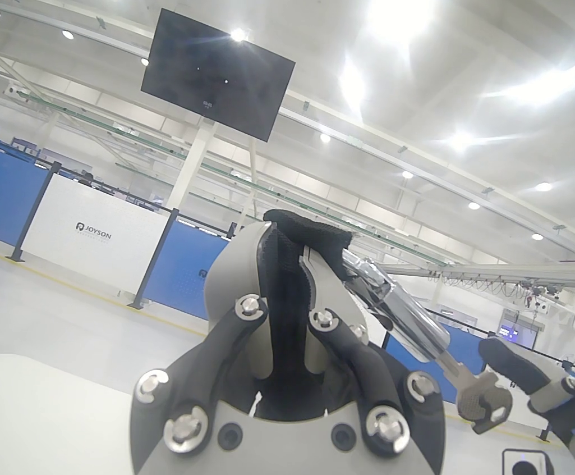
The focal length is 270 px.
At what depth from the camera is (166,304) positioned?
314.0cm

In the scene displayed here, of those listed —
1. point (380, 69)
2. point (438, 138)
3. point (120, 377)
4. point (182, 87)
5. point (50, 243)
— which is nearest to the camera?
point (120, 377)

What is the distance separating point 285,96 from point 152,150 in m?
3.05

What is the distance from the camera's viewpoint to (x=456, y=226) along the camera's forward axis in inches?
235.41

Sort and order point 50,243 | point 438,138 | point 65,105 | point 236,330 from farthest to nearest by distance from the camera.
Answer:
1. point 65,105
2. point 438,138
3. point 50,243
4. point 236,330

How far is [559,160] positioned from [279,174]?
506.0 cm

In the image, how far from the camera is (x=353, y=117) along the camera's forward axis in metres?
4.64

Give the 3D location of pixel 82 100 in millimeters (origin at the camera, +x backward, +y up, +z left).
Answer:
(-5309, 2748, 4114)

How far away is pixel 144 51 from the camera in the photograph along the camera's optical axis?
174.32 inches

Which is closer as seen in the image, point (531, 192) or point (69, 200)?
point (69, 200)

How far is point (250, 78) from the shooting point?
3367 mm

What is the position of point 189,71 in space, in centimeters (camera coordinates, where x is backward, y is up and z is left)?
(-337.6, 206.3, 122.3)

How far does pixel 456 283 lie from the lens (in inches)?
246.22

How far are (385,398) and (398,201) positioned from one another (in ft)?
21.09

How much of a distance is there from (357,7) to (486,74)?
199.7 cm

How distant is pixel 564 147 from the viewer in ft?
13.05

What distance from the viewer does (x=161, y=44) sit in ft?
10.85

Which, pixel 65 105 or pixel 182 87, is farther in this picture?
pixel 65 105

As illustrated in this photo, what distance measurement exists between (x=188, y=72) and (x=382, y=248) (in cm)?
515.2

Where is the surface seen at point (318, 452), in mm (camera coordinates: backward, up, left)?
(-56, -48, -7)

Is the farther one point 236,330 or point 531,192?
point 531,192

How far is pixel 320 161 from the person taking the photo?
18.827ft
